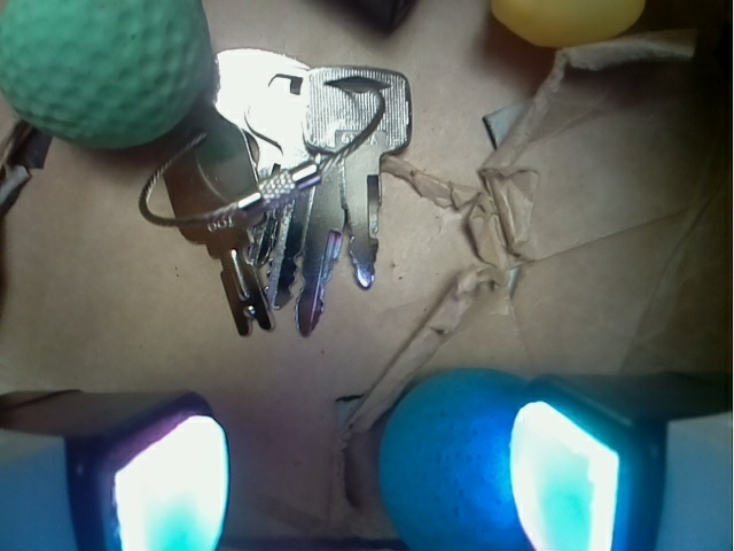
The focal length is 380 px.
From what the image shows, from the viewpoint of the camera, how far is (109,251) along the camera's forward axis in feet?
0.29

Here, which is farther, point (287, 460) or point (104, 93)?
point (287, 460)

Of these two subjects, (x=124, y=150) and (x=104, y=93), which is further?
(x=124, y=150)

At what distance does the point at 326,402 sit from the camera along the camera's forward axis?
94mm

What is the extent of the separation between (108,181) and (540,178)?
4.17 inches

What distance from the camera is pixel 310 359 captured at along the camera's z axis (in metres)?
0.09

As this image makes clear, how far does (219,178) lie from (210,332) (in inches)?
1.46

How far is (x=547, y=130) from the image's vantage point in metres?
0.09

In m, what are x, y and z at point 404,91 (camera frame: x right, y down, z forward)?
(0.014, -0.046, 0.091)

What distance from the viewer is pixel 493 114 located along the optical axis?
94mm

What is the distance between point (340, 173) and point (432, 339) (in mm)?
46

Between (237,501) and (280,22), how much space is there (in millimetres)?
120

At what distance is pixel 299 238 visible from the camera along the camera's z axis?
0.09 metres

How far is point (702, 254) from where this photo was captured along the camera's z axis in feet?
0.30

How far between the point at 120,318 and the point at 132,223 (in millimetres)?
23

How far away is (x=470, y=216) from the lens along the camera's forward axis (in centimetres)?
9.2

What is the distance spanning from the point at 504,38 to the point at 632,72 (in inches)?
1.36

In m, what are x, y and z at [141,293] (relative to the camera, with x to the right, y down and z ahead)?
(-0.050, 0.003, 0.090)

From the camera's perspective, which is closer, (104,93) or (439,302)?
(104,93)

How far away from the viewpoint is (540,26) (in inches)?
2.98

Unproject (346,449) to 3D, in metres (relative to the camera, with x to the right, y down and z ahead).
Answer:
(0.000, 0.042, 0.095)
